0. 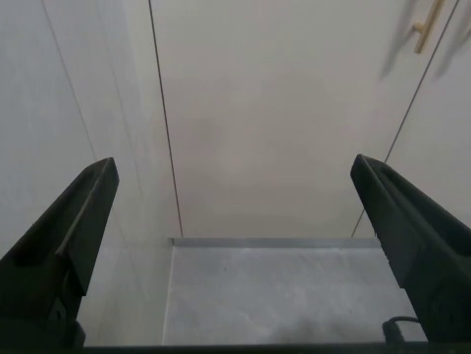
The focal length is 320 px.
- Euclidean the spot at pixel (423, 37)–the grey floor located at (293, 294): 0.588 m.
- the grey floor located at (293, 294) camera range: 0.780 m.
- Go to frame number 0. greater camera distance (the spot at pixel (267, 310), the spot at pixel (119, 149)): The spot at pixel (267, 310).
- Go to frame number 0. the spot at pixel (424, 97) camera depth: 0.528 m.
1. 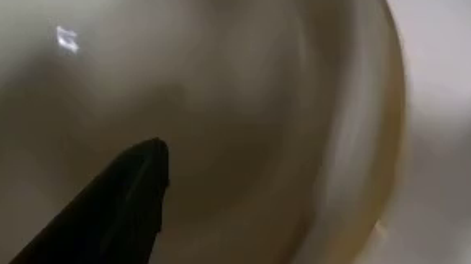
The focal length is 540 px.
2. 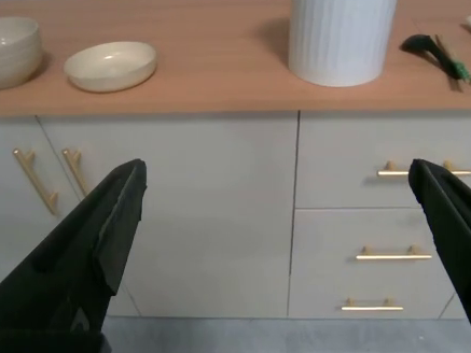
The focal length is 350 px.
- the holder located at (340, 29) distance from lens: 0.453 m.
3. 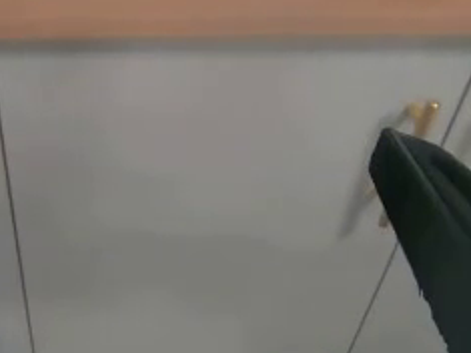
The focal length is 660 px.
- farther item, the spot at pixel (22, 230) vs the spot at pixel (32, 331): The spot at pixel (32, 331).
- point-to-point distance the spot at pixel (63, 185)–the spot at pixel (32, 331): 0.259 m.
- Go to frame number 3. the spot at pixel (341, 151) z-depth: 0.614 m.
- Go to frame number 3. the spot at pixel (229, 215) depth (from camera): 0.653 m.
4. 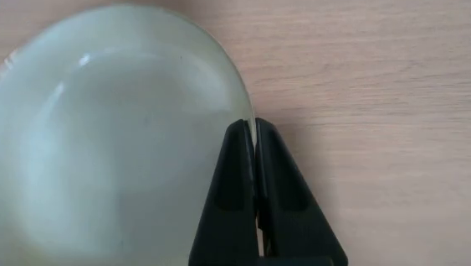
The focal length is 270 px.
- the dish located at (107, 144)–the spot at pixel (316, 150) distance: 0.117 m.
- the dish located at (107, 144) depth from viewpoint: 0.156 m.
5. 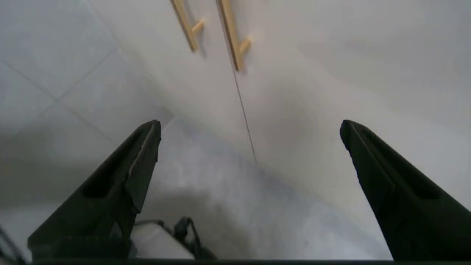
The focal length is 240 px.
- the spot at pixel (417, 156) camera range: 0.292 m.
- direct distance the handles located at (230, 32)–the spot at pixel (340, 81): 0.139 m.
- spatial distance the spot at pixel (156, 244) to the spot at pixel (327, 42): 0.512 m.
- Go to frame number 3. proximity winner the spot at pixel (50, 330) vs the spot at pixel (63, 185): The spot at pixel (63, 185).
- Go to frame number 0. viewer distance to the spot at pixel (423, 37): 0.447 m.
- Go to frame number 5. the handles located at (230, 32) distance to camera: 0.287 m.
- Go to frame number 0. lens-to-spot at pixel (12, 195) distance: 0.178 m.
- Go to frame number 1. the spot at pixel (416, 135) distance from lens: 0.166 m.
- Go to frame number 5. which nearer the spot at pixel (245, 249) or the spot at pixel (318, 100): The spot at pixel (318, 100).
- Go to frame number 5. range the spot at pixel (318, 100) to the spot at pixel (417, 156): 0.135 m.
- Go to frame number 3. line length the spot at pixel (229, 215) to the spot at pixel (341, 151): 0.122 m.
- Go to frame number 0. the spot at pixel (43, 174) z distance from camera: 0.211 m.
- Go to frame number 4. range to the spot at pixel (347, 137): 0.146 m.
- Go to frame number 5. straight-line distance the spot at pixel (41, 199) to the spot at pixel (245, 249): 0.632 m.
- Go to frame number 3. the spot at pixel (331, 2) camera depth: 0.511 m.
